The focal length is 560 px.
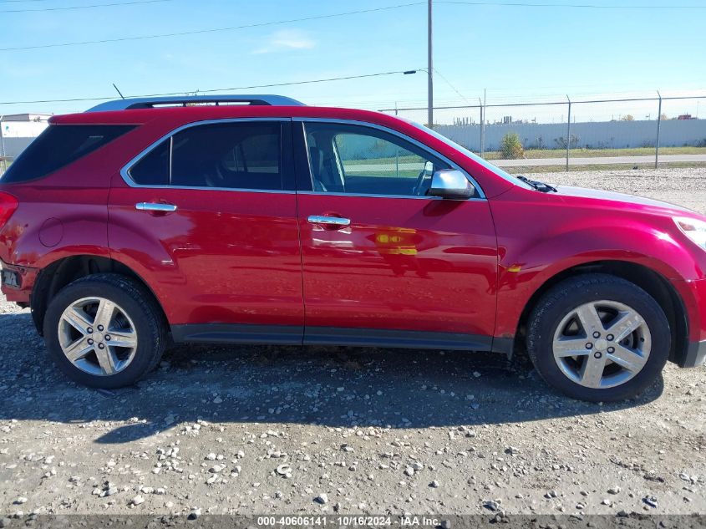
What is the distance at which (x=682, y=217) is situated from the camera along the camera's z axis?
3561 millimetres

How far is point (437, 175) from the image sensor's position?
3.45 m

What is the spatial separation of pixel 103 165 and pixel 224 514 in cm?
249

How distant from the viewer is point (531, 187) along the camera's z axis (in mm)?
3934

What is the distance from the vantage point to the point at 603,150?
3934 centimetres

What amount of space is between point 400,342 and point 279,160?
1.45 meters

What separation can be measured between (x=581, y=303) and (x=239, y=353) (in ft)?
8.56

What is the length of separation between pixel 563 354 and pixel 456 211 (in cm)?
112

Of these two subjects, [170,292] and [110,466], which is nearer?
[110,466]

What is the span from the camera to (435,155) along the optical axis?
365 cm

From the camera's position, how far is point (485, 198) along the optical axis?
11.6ft

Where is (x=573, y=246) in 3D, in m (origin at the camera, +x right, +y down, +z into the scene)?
(1.34, -0.11, 3.42)

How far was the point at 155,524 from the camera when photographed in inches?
101

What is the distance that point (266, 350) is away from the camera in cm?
458

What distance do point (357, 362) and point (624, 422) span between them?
1845 millimetres

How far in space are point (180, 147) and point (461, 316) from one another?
2196 millimetres

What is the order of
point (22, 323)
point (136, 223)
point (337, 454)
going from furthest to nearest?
point (22, 323) > point (136, 223) > point (337, 454)

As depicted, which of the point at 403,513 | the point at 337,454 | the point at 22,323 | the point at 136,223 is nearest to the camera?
the point at 403,513

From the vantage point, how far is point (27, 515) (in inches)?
103

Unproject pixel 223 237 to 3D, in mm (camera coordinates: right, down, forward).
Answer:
(-846, -175, 3682)

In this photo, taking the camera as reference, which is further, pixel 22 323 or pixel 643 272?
pixel 22 323

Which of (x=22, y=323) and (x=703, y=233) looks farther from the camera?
(x=22, y=323)

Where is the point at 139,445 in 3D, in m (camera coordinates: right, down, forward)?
(-1.22, 1.03, 3.22)
